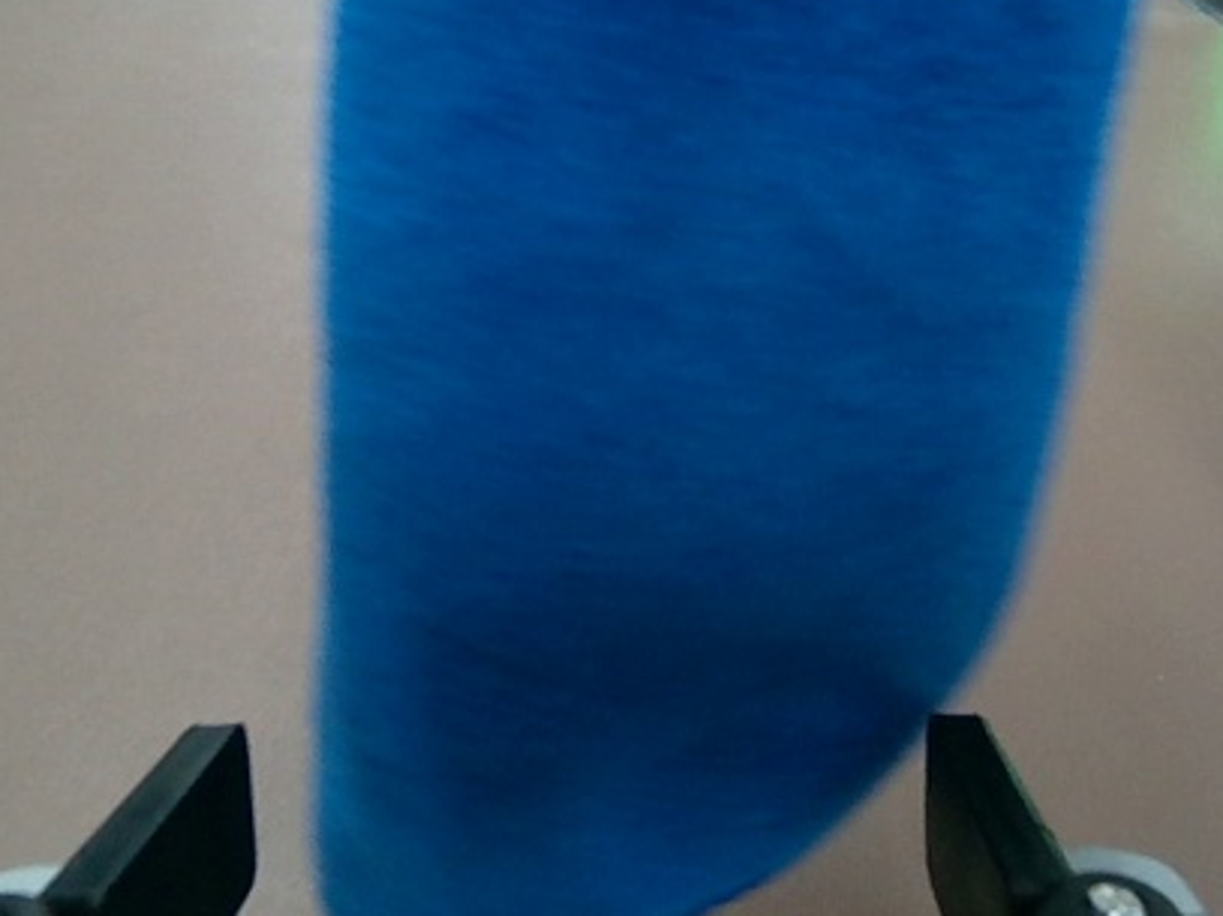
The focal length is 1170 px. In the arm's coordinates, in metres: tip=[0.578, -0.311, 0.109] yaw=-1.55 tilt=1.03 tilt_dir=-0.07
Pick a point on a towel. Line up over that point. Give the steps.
Towel: at (719, 262)
Where the gripper would land: (594, 744)
Offset right in the picture ≈ 0.006 m
Offset up in the picture ≈ 0.005 m
Picture right, in the arm's axes = (cos(yaw), sin(yaw)) = (cos(-1.55), sin(-1.55)) = (0.021, -1.000)
Picture up, in the arm's axes = (-sin(yaw), cos(yaw)) = (1.000, 0.021)
Move = offset right × picture right + offset up × picture up = 0.006 × (0.021, -1.000) + 0.005 × (1.000, 0.021) = (0.005, -0.006) m
Goal = tip + move = (0.578, -0.311) + (0.005, -0.006) = (0.583, -0.317) m
Length of the move = √(0.005² + (-0.006)²) = 0.008 m
Already lined up (within 0.02 m)? 0.008 < 0.02, so yes
